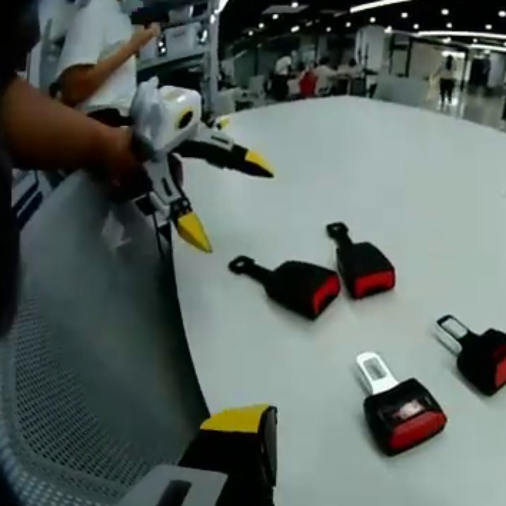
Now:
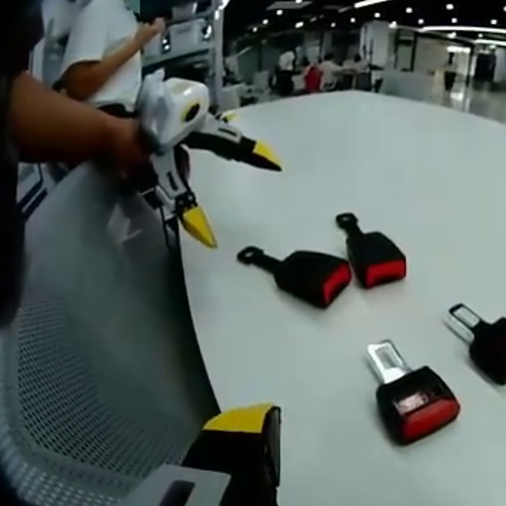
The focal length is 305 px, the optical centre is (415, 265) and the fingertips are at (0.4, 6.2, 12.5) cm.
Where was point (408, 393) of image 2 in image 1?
[396, 404]
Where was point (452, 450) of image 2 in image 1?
[441, 460]
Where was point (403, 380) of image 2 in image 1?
[391, 392]
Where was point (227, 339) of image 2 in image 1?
[219, 349]
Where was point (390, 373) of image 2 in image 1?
[378, 384]
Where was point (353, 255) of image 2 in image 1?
[343, 265]
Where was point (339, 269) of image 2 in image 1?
[328, 280]
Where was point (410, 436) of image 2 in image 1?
[398, 447]
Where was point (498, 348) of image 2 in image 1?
[485, 359]
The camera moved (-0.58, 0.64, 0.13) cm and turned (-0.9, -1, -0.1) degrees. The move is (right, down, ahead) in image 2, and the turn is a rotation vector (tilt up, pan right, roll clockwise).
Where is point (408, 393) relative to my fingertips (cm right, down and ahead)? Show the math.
Same point in image 1: (396, 404)
Lens distortion: too large to triangulate
Depth ≈ 20.8 cm
Right of the camera ≈ -0.5 cm
Down from the camera ≈ 9.3 cm
From the fingertips = (right, down, depth) - fingertips = (-0.5, 9.3, 20.8) - (0.4, 6.2, 12.5) = (-0.9, 3.1, 8.3) cm
Between the fingers? no
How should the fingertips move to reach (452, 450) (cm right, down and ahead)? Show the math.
Same point in image 1: (441, 460)
Lens distortion: too large to triangulate
Depth ≈ 19.8 cm
Right of the camera ≈ 2.8 cm
Down from the camera ≈ 14.0 cm
From the fingertips = (right, down, depth) - fingertips = (2.8, 14.0, 19.8) - (0.4, 6.2, 12.5) = (2.4, 7.8, 7.3) cm
Between the fingers? no
